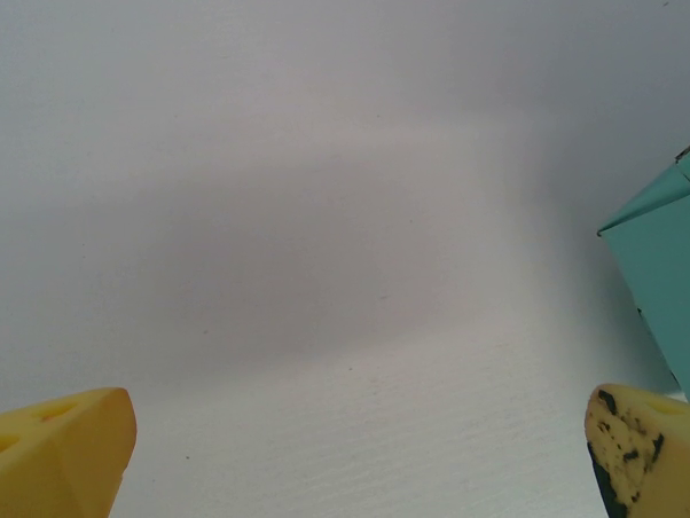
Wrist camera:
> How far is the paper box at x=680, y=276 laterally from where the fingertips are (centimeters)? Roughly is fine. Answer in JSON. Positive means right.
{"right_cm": 12}
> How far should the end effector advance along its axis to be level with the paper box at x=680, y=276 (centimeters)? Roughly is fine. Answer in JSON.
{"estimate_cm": 8}
